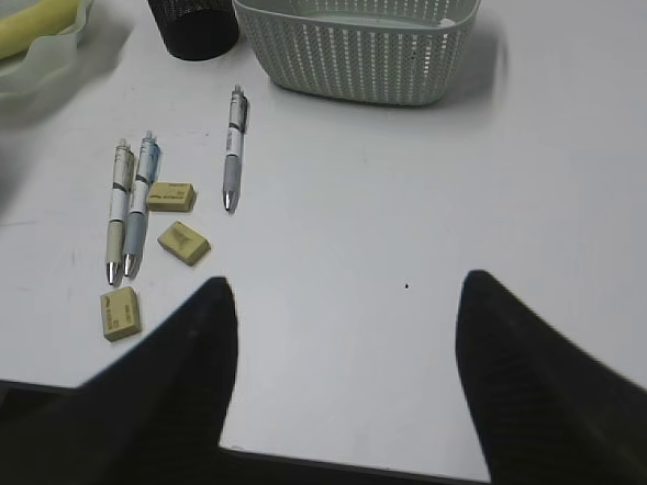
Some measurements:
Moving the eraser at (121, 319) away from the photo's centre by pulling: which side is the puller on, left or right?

Left.

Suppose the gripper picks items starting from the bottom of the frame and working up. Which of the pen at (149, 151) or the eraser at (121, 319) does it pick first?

The eraser.

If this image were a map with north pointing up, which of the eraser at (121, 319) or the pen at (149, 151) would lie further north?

The pen.

